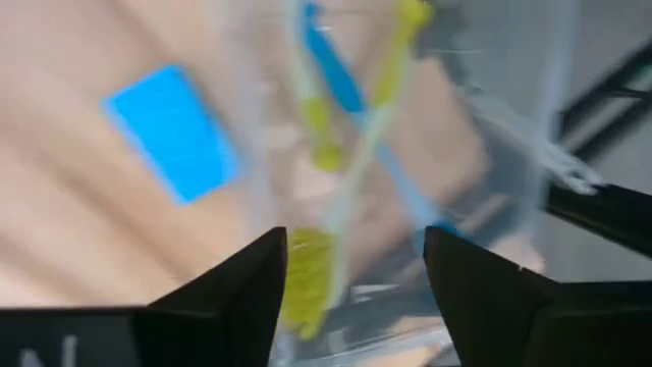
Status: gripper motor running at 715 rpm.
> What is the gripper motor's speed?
715 rpm
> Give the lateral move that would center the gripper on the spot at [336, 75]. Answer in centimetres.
About 0.4 cm left, I think.
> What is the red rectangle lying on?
The rectangle is blue, not red, and it lies on a light brown, wood-like surface.
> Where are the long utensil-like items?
In the clear container
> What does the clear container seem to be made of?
It seems to be made of transparent plastic.
